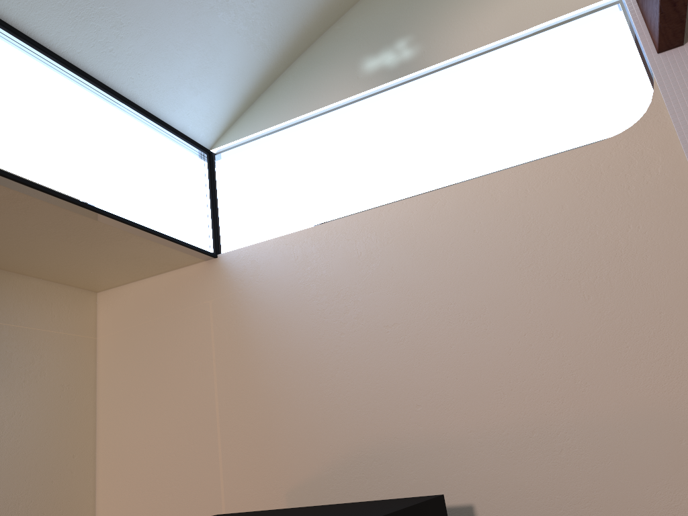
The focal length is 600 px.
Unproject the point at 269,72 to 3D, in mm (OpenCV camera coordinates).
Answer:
(-380, -1061, 3024)

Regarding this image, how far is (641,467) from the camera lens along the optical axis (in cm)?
193

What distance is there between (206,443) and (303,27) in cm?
204

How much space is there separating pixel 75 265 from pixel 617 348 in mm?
2346

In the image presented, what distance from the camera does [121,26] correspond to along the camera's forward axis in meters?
2.42

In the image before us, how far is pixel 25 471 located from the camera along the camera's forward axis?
2600mm

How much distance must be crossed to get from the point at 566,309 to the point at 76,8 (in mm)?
2154

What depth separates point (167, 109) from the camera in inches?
111

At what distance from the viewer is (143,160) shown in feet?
8.85

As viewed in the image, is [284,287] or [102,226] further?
[284,287]

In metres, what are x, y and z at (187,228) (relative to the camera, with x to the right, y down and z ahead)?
(-0.75, -0.25, 2.84)

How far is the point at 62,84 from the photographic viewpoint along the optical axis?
239 centimetres

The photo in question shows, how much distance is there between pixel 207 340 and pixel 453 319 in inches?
46.8

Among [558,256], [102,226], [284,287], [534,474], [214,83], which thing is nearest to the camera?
[534,474]

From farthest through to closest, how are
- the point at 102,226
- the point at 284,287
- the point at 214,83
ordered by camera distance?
the point at 214,83 > the point at 284,287 > the point at 102,226

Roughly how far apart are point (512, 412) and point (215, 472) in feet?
4.36

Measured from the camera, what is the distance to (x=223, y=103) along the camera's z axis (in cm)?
299

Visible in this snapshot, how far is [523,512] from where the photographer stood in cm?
205

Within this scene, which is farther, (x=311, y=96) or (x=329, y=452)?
(x=311, y=96)

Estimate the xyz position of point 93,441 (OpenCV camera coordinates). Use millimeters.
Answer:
(-1245, 794, 2954)

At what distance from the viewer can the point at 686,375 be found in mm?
1922

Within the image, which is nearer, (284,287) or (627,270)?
(627,270)

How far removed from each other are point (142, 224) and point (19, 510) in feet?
4.35
